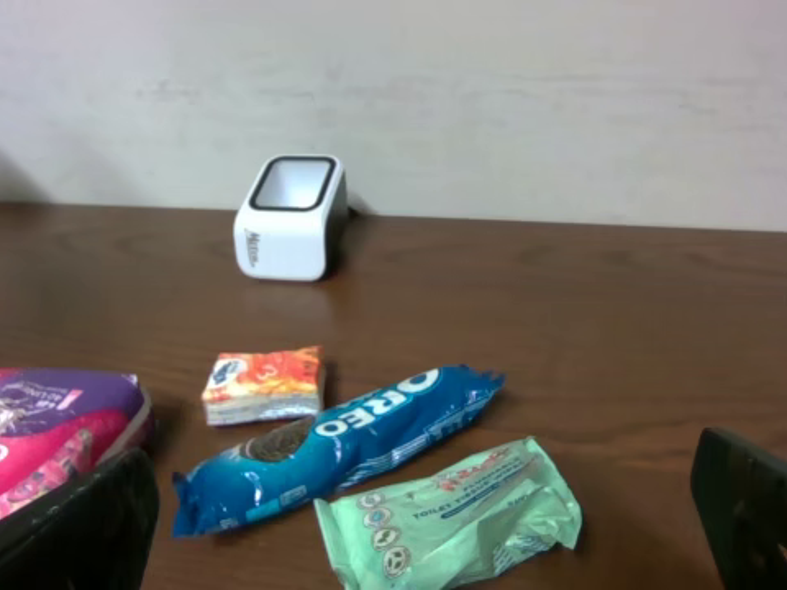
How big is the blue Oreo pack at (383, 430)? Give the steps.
Physical size ≈ 19.0 cm
Edge pixels: (179, 510), (503, 384)
Size in the image = √((503 - 179)² + (510 - 384)²) = 348 px
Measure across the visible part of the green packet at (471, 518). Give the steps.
Physical size ≈ 11.6 cm
Edge pixels: (329, 561), (568, 489)
Size in the image = √((568 - 329)² + (561 - 489)²) = 250 px
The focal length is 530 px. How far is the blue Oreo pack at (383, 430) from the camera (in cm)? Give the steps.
Distance = focal length · physical size / size in the image = 530 · 19.0 / 348 = 28.9 cm
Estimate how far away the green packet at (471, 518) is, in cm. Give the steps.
Distance = focal length · physical size / size in the image = 530 · 11.6 / 250 = 24.6 cm
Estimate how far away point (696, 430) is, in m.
0.324
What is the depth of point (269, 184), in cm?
51.8
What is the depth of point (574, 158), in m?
0.559
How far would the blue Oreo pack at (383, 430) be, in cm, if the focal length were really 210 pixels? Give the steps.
Distance = focal length · physical size / size in the image = 210 · 19.0 / 348 = 11.5 cm
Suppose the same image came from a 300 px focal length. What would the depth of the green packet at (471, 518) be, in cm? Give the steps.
Distance = focal length · physical size / size in the image = 300 · 11.6 / 250 = 13.9 cm
